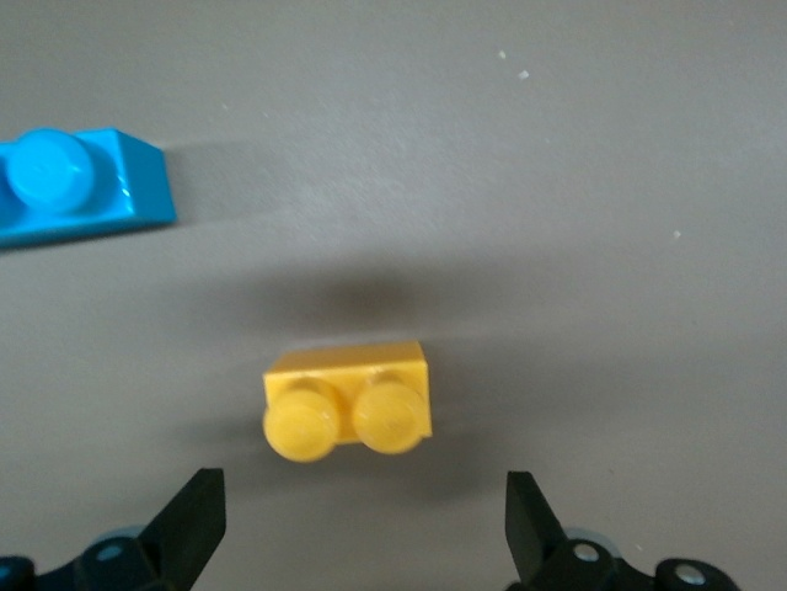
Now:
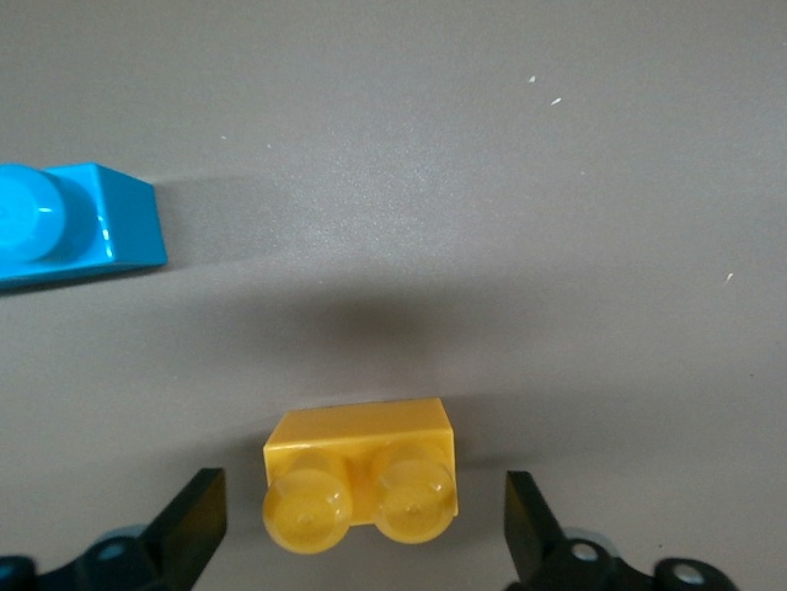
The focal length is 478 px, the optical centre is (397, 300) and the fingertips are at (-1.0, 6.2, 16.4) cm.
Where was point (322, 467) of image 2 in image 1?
[315, 390]
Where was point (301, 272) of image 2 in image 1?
[296, 229]
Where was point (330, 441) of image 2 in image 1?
[321, 372]
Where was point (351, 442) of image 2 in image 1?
[339, 373]
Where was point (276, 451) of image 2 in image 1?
[274, 379]
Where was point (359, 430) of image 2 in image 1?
[347, 364]
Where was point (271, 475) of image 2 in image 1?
[270, 397]
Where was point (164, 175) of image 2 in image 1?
[172, 141]
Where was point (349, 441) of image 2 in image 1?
[338, 372]
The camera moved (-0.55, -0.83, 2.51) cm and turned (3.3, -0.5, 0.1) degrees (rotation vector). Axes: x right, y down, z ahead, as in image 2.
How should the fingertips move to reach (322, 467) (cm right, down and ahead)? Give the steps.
Same point in image 1: (315, 390)
Lens distortion: small
Corrected for the turn = (315, 390) rotated by (-3.3, 0.5, -0.1) degrees = (318, 419)
Shift in y = 419 - 467 = -48 px
Pixels from centre = 419 - 300 = 119 px
Depth = (focal length * move down - pixels from centre * move ahead) / shift = (478 * (-0.83) - 119 * 2.51) / (-48) = (-396.74 - 298.69) / (-48) = -695.43 / (-48) = 14.5 cm
Right of the camera = (x - centre x) * depth / focal length = (322 - 397) * 14.5 / 478 = -2.3 cm
Down from the camera = (y - centre y) * depth / focal length = (467 - 300) * 14.5 / 478 = 5.1 cm
From the fingertips = (right, down, depth) - fingertips = (-2.3, 5.1, 14.5) - (-1.0, 6.2, 16.4) = (-1.3, -1.1, -1.9) cm
Would the fingertips close on that exact spot? maybe
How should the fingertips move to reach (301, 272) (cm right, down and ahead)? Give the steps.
Same point in image 1: (296, 229)
Lens distortion: small
Corrected for the turn = (296, 229) rotated by (-3.3, 0.5, -0.1) degrees = (301, 257)
Shift in y = 257 - 272 = -15 px
Pixels from centre = 257 - 300 = -43 px
Depth = (focal length * move down - pixels from centre * move ahead) / shift = (478 * (-0.83) - (-43) * 2.51) / (-15) = (-396.74 - (-107.93)) / (-15) = -288.81 / (-15) = 19.3 cm
Right of the camera = (x - centre x) * depth / focal length = (301 - 397) * 19.3 / 478 = -3.9 cm
Down from the camera = (y - centre y) * depth / focal length = (272 - 300) * 19.3 / 478 = -1.1 cm
From the fingertips = (right, down, depth) - fingertips = (-3.9, -1.1, 19.3) - (-1.0, 6.2, 16.4) = (-2.9, -7.3, 2.9) cm
Would the fingertips close on that exact spot? no
